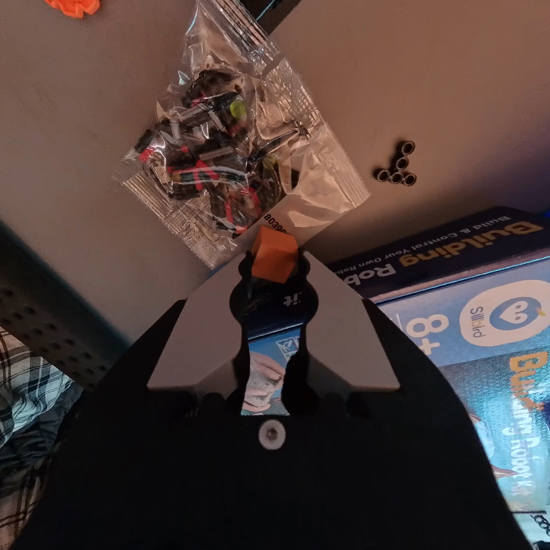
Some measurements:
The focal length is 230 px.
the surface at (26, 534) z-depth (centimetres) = 4.0
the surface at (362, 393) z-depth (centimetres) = 6.2
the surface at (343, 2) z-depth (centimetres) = 11.1
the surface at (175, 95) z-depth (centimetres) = 13.3
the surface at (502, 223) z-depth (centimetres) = 13.0
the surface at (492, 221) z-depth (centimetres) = 13.6
